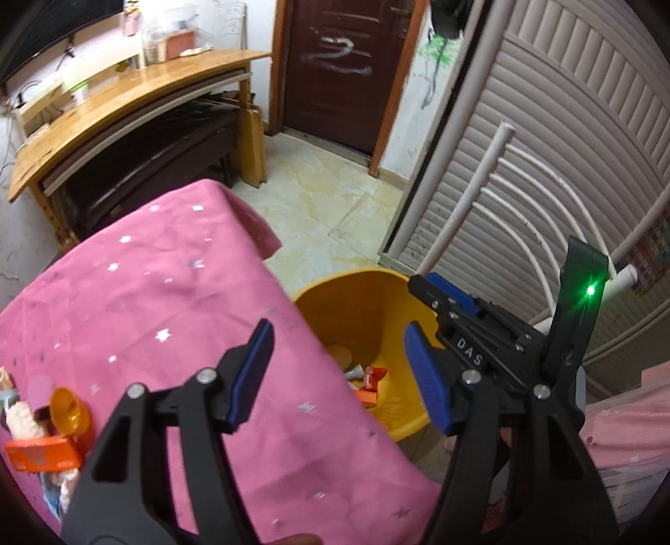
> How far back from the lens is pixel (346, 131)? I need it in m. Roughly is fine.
Roughly 1.56 meters.
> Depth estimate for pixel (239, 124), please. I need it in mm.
Its depth is about 1048 millimeters.
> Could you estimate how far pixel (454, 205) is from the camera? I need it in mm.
Looks like 781 millimeters.
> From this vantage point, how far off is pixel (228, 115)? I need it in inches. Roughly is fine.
It's 37 inches away.
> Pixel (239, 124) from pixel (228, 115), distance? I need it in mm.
I get 100 millimeters.
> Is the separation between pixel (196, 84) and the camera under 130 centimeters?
Yes.
